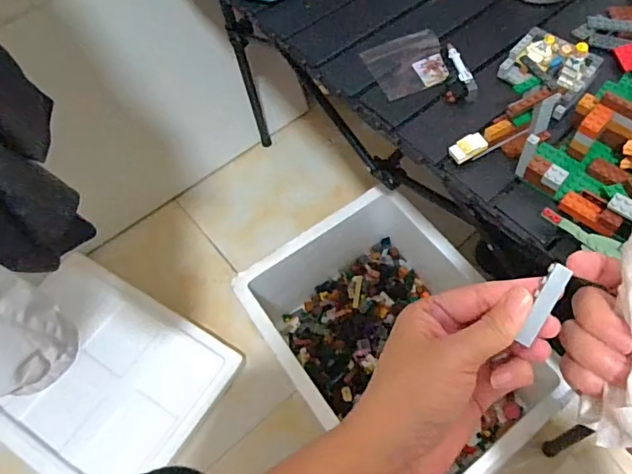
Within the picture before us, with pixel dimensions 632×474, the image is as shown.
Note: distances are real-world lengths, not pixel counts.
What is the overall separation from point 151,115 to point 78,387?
49.4 centimetres

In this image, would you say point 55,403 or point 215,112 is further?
point 215,112

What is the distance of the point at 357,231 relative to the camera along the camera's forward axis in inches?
35.07

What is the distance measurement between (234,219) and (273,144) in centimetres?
19.5

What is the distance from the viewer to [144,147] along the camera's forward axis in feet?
3.353

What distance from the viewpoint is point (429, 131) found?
0.465 m

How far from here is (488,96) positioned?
479 millimetres

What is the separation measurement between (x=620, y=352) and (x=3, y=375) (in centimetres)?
42.5

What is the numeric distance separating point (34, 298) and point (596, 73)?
1.743 feet

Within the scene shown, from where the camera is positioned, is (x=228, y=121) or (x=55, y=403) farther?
(x=228, y=121)

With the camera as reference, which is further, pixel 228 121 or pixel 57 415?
pixel 228 121

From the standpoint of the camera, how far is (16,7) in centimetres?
78.7

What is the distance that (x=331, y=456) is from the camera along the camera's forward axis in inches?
9.82

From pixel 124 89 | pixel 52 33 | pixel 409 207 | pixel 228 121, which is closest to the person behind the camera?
pixel 409 207

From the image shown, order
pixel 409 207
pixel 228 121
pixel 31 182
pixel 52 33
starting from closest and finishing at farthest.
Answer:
pixel 31 182 < pixel 409 207 < pixel 52 33 < pixel 228 121

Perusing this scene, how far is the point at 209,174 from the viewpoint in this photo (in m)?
1.108

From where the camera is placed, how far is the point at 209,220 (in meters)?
1.044

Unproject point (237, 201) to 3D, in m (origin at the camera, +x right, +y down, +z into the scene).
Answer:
(-0.153, -0.075, 1.054)

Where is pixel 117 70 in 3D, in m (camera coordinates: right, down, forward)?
(-0.343, -0.296, 0.933)

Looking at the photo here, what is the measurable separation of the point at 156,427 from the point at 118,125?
53.7 cm

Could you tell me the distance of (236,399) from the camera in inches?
33.37

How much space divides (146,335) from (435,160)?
2.098ft

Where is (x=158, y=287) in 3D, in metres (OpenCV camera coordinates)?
(-0.280, 0.090, 0.968)
